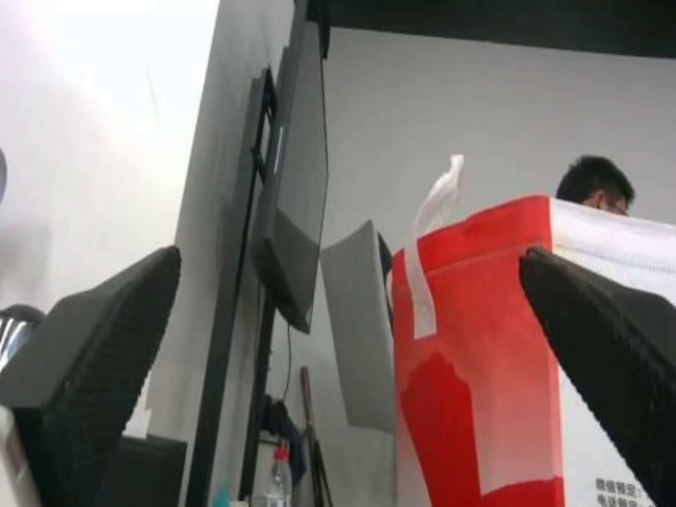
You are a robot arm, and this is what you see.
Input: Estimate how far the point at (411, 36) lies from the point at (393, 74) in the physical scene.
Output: 0.284 m
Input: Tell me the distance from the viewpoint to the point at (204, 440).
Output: 0.893 m
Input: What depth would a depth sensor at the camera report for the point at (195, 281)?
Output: 0.967 m
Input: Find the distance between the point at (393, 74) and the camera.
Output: 2.928 m
